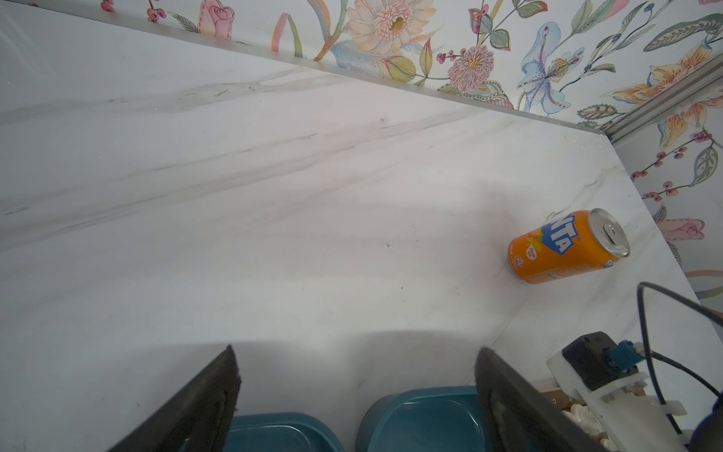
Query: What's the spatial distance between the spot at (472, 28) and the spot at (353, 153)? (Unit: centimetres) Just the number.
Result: 30.8
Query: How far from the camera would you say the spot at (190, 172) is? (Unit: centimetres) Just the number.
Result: 29.1
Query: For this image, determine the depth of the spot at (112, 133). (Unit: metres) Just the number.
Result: 0.284
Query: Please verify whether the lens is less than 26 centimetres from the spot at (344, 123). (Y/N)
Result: N
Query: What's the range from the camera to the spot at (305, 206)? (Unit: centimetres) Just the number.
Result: 31.6
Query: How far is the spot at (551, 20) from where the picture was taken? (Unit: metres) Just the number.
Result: 0.440
